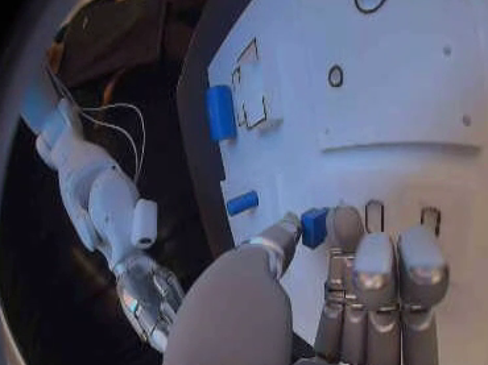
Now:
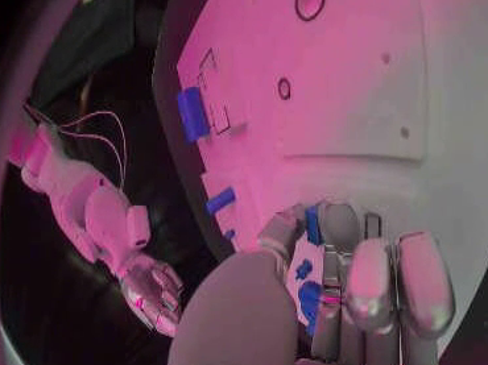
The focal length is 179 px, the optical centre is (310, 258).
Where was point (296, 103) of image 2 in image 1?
[348, 90]
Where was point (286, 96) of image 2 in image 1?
[338, 84]
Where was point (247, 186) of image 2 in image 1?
[274, 188]
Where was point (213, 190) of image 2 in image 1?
[231, 193]
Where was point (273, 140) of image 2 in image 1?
[314, 133]
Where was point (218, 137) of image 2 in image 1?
[246, 136]
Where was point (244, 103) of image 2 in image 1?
[283, 96]
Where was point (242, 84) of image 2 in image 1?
[283, 77]
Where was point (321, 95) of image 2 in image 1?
[378, 82]
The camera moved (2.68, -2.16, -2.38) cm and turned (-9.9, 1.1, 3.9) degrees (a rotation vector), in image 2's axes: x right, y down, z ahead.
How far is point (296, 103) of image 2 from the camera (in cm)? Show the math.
In image 1: (348, 90)
Lens distortion: too large to triangulate
Depth by eye ≈ 10.5 cm
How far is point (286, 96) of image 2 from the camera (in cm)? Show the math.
In image 1: (338, 84)
Lens distortion: too large to triangulate
Depth by eye ≈ 10.6 cm
